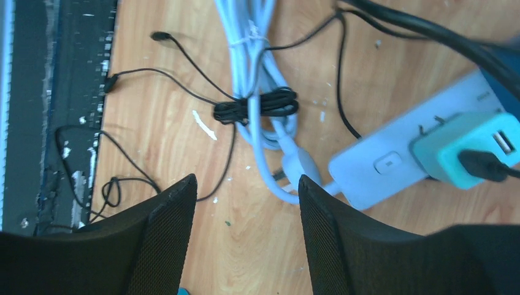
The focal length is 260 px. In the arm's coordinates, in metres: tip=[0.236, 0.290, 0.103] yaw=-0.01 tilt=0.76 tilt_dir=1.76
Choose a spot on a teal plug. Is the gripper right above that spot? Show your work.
Teal plug: pixel (477, 131)
Where the gripper would land: (261, 165)
Offset right in the picture ≈ 0.118 m
Offset up in the picture ≈ 0.029 m
Picture right, in the arm's axes = (cos(yaw), sin(yaw)) = (cos(-0.01), sin(-0.01)) = (1.000, -0.010)
Picture up, in the arm's axes = (-sin(yaw), cos(yaw)) = (0.010, 1.000)
Move = offset right * picture right + offset up * picture up = 0.118 * (1.000, -0.010) + 0.029 * (0.010, 1.000) = (0.118, 0.028) m
Target = tip + move = (0.236, 0.290) + (0.118, 0.028) = (0.354, 0.318) m
Length of the move = sqrt(0.118^2 + 0.028^2) = 0.121 m
Lined up (within 0.02 m)? 0.121 >= 0.02, so no
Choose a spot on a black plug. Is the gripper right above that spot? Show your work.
Black plug: pixel (482, 165)
Where the gripper would land: (261, 165)
Offset right in the picture ≈ 0.114 m
Offset up in the picture ≈ 0.014 m
Picture right, in the arm's axes = (cos(yaw), sin(yaw)) = (cos(-0.01), sin(-0.01)) = (1.000, -0.010)
Picture up, in the arm's axes = (-sin(yaw), cos(yaw)) = (0.010, 1.000)
Move = offset right * picture right + offset up * picture up = 0.114 * (1.000, -0.010) + 0.014 * (0.010, 1.000) = (0.114, 0.013) m
Target = tip + move = (0.236, 0.290) + (0.114, 0.013) = (0.350, 0.303) m
Length of the move = sqrt(0.114^2 + 0.013^2) = 0.115 m
Lined up (within 0.02 m)? 0.115 >= 0.02, so no
